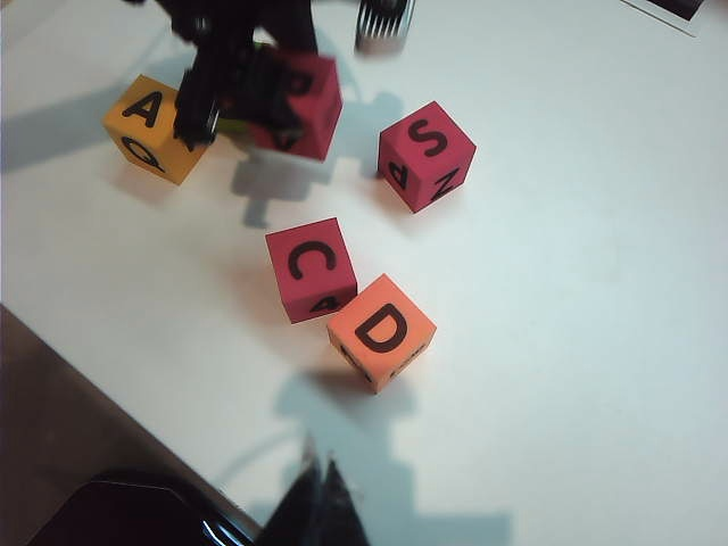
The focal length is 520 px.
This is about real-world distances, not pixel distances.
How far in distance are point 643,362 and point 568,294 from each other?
69 millimetres

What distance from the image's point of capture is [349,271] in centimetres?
33.9

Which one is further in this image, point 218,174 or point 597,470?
point 218,174

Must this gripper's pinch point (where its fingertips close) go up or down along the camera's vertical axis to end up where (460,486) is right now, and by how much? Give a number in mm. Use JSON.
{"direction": "down", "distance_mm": 104}

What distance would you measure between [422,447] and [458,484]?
32 millimetres

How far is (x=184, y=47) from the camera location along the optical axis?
46.4 centimetres

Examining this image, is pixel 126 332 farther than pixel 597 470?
Yes

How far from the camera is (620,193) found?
42.0 centimetres

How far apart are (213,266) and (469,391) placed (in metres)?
0.209

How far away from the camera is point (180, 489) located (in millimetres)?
978

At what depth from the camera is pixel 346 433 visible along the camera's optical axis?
1.150 ft

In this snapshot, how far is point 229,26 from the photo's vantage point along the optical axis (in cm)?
25.0

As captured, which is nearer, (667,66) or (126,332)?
(126,332)

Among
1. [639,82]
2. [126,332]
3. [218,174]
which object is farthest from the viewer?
[639,82]

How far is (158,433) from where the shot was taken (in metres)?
0.350

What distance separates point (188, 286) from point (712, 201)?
16.46 inches

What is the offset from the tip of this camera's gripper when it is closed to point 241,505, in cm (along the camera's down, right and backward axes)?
(11.3, -7.4, -23.9)

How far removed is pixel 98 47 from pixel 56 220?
171 millimetres

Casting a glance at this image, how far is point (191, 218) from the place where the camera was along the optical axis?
1.329 feet

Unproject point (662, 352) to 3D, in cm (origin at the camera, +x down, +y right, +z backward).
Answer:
(5.8, 21.0, -37.5)

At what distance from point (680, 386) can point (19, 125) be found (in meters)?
0.554

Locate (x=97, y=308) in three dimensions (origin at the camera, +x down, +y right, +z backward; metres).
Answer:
(0.027, -0.199, -0.378)

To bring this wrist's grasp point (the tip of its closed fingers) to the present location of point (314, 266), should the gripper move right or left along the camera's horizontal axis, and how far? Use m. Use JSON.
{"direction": "left", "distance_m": 0.028}

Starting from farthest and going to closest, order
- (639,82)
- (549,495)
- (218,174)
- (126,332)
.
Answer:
(639,82), (218,174), (126,332), (549,495)

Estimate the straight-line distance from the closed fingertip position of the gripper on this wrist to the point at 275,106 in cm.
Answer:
23.2

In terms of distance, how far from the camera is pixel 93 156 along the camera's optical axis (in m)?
0.423

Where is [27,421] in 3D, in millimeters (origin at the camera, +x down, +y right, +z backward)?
(309, -706, -1068)
